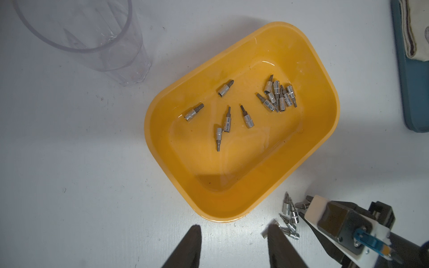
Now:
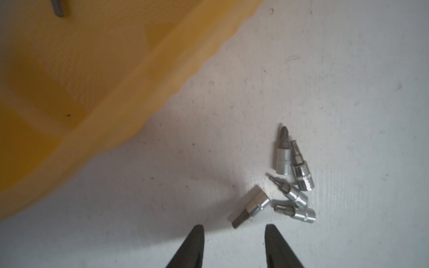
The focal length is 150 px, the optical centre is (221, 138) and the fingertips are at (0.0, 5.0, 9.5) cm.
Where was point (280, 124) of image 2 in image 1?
[286, 191]
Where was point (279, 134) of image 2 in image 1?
[285, 197]
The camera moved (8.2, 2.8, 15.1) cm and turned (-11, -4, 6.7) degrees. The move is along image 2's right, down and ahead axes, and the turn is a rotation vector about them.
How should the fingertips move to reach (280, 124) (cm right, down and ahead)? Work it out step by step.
Match in image 1: (286, 191)
Lens distortion: small, but non-square pixels can throw off triangulation
Estimated depth: about 11.4 cm
Right of the camera = (x - centre x) * depth / focal length = (280 - 221) * 11.4 / 150 = 4.5 cm
Down from the camera = (y - centre y) * depth / focal length = (124 - 138) * 11.4 / 150 = -1.1 cm
From the fingertips = (right, down, depth) - fingertips = (4.5, -1.1, 11.4) - (0.0, 5.0, 9.5) = (4.5, -6.1, 1.9) cm
If I closed now, would that point be between the fingertips? no
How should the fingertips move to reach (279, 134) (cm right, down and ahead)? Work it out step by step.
Match in image 1: (285, 197)
Lens distortion: small, but non-square pixels can throw off triangulation
Estimated depth: about 11.5 cm
Right of the camera = (x - centre x) * depth / focal length = (279 - 221) * 11.5 / 150 = 4.4 cm
Down from the camera = (y - centre y) * depth / focal length = (134 - 138) * 11.5 / 150 = -0.3 cm
From the fingertips = (right, down, depth) - fingertips = (4.4, -0.3, 11.5) - (0.0, 5.0, 9.5) = (4.4, -5.3, 2.0) cm
If I closed now, would that point be between the fingertips? no
